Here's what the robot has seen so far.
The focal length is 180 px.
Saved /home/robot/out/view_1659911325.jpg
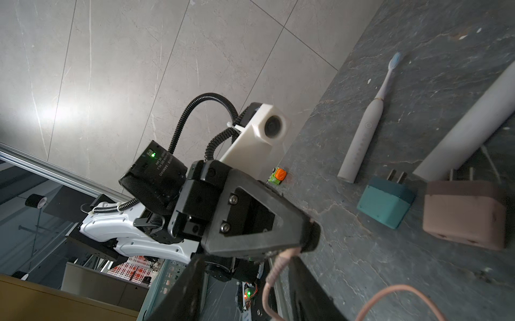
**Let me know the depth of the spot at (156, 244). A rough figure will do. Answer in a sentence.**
The spot at (156, 244) sits 33 centimetres from the camera.

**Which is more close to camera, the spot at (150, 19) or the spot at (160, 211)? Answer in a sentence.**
Comparing the spot at (150, 19) with the spot at (160, 211), the nearer to the camera is the spot at (160, 211).

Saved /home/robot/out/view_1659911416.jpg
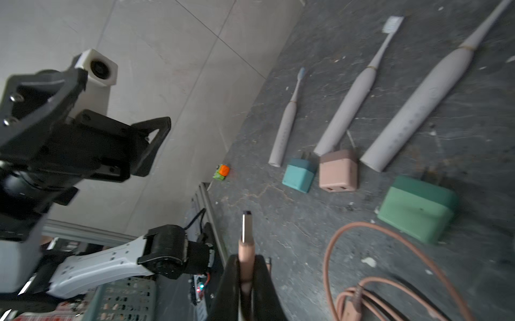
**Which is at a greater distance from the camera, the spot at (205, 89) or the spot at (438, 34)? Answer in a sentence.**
In this photo, of the spot at (205, 89) and the spot at (438, 34), the more distant one is the spot at (205, 89).

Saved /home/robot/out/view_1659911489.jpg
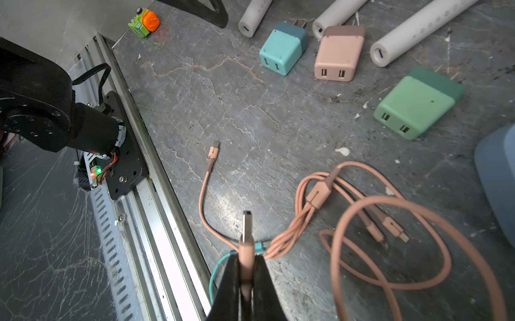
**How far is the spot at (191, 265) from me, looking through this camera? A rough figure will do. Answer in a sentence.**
The depth of the spot at (191, 265) is 21 centimetres.

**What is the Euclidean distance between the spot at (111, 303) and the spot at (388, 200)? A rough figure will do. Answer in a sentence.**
The distance separating the spot at (111, 303) and the spot at (388, 200) is roughly 34 centimetres.

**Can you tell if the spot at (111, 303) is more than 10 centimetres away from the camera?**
yes

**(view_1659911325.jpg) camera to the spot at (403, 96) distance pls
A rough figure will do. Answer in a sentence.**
The spot at (403, 96) is at a depth of 27 centimetres.

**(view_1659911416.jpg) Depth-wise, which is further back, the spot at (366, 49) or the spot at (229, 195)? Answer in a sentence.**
Between the spot at (366, 49) and the spot at (229, 195), the more distant from the lens is the spot at (229, 195).

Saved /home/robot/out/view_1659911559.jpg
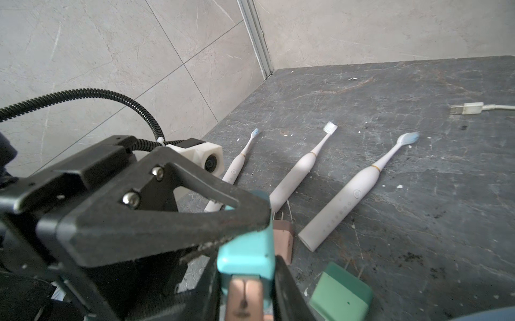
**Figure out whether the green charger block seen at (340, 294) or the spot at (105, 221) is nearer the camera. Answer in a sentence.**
Between the spot at (105, 221) and the green charger block seen at (340, 294), the one that comes first in depth is the spot at (105, 221).

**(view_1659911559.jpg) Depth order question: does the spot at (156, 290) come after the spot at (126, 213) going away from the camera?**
yes

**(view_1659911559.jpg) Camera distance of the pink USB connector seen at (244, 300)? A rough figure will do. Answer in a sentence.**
The estimated depth of the pink USB connector seen at (244, 300) from the camera is 7 centimetres.

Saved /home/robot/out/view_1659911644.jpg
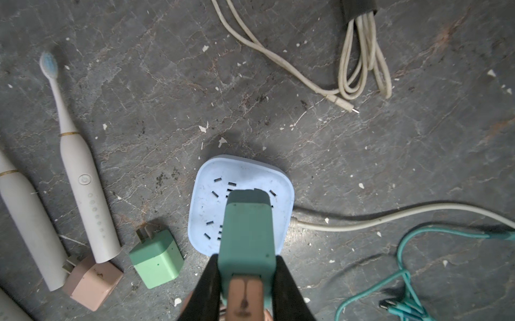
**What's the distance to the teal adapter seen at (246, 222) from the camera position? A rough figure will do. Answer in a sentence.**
Seen from the camera, the teal adapter seen at (246, 222) lies at a depth of 10 centimetres.

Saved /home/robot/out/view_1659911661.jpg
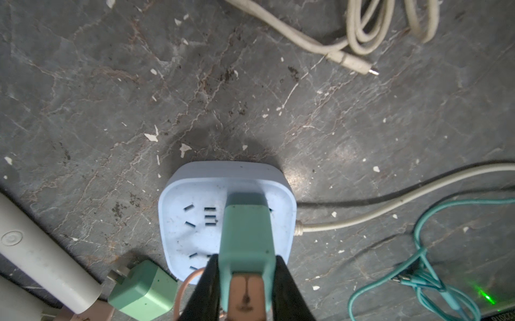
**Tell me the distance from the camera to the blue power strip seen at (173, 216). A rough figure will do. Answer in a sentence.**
By my estimate, the blue power strip seen at (173, 216) is 12 centimetres from the camera.

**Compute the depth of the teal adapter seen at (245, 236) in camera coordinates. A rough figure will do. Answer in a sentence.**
From where the picture was taken, the teal adapter seen at (245, 236) is about 9 centimetres away.

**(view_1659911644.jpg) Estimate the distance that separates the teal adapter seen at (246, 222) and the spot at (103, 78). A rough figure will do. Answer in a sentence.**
A straight line from the teal adapter seen at (246, 222) to the spot at (103, 78) would be 21 centimetres long.

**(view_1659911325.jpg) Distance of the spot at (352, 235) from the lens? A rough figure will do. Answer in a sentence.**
By my estimate, the spot at (352, 235) is 25 centimetres from the camera.

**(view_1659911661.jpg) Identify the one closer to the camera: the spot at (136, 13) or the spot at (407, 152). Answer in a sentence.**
When the spot at (136, 13) and the spot at (407, 152) are compared by distance to the camera, the closer is the spot at (136, 13).

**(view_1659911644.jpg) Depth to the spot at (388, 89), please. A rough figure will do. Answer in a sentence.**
The distance from the camera to the spot at (388, 89) comes out to 16 centimetres.

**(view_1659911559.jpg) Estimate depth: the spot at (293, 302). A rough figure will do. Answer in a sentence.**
The distance between the lens and the spot at (293, 302) is 6 centimetres.

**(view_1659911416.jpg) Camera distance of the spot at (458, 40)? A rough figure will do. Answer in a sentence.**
The depth of the spot at (458, 40) is 19 centimetres.

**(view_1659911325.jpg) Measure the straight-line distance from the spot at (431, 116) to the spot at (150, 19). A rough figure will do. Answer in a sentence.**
The actual distance between the spot at (431, 116) and the spot at (150, 19) is close to 63 centimetres.

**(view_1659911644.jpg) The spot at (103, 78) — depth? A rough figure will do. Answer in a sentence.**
The estimated depth of the spot at (103, 78) from the camera is 19 centimetres.

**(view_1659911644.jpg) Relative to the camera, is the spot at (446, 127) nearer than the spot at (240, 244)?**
no

